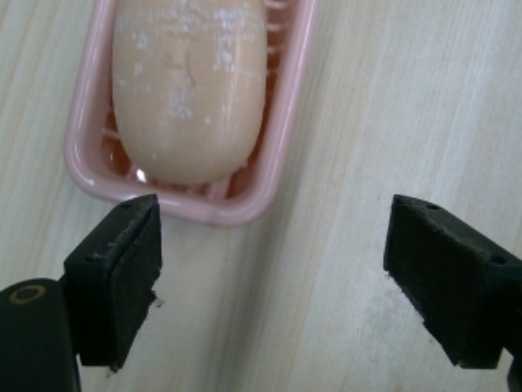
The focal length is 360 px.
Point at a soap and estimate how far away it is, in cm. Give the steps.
Location: (188, 66)
Endpoints: (113, 92), (265, 92)
Size in pixels = 265 − 113 = 152 px
Actual size ≈ 5.5 cm
Distance from the camera = focal length × actual size ÷ size in pixels = 360 × 5.5 ÷ 152 = 13.0 cm
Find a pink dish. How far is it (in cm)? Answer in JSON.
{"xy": [227, 201], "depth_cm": 13.4}
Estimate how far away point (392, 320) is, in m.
0.16
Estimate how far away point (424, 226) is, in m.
0.08
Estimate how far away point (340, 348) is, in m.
0.16
